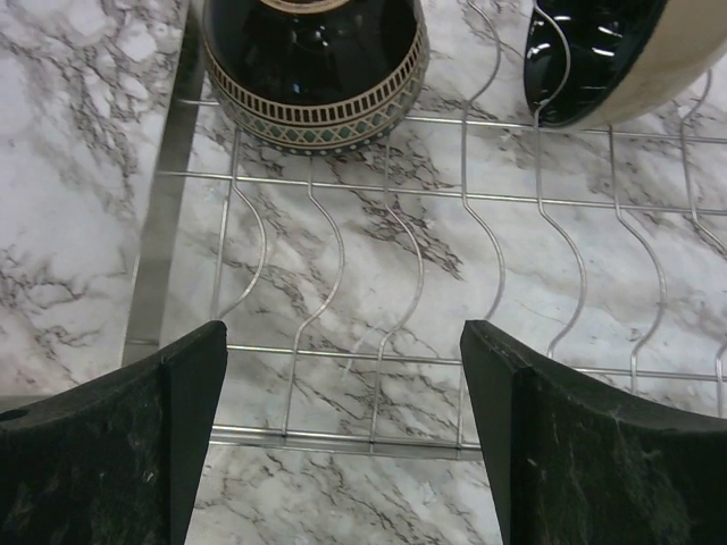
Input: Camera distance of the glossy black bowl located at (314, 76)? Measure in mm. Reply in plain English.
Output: The distance between the lens and the glossy black bowl located at (314, 76) is 183 millimetres.
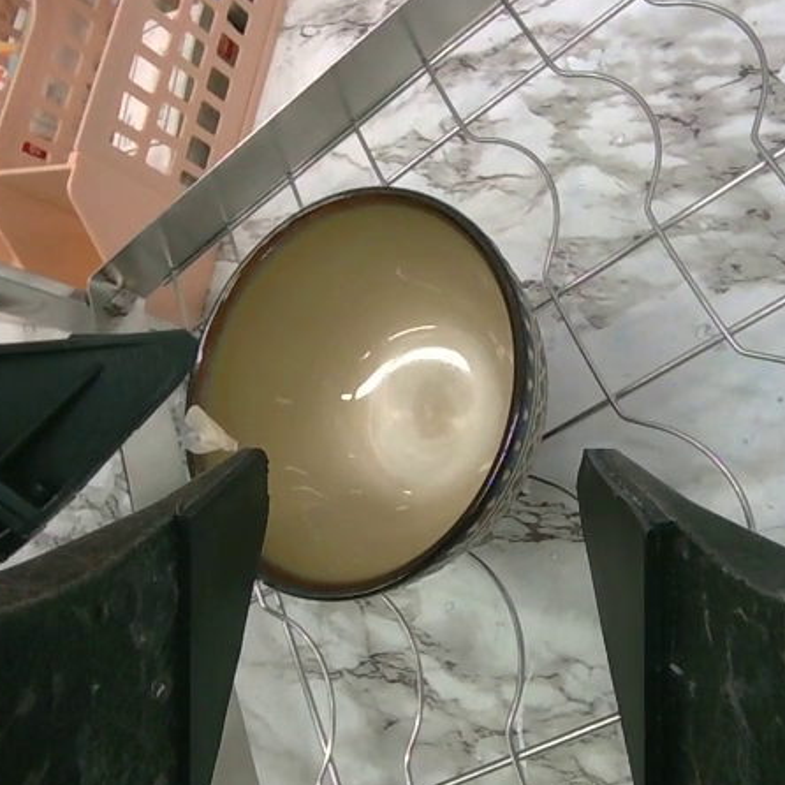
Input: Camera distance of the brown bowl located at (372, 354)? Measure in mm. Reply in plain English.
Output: The distance between the lens and the brown bowl is 227 millimetres.
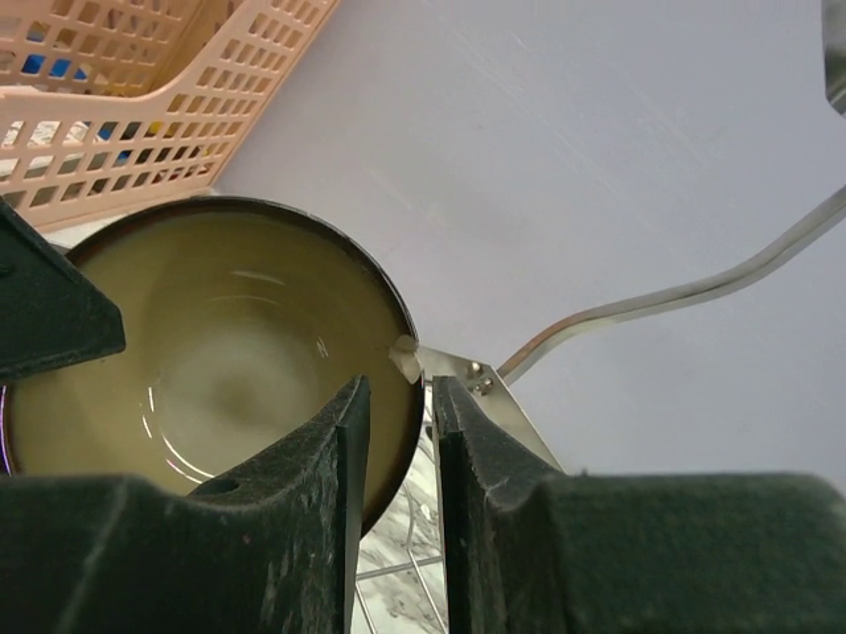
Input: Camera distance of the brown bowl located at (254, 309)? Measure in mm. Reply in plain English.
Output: The distance between the lens and the brown bowl is 168 millimetres.
